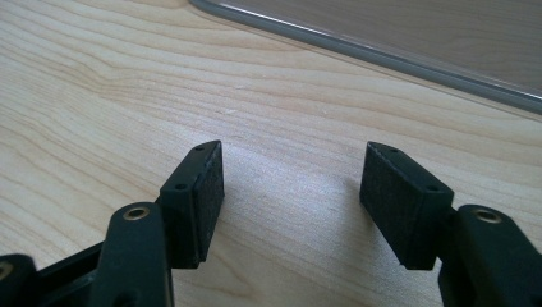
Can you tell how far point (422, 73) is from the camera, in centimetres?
13.8 centimetres
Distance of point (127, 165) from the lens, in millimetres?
113 millimetres
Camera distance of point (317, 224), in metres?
0.102 metres
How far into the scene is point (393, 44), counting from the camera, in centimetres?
14.7 centimetres
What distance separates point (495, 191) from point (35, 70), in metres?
0.217 metres
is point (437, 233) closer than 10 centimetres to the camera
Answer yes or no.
yes
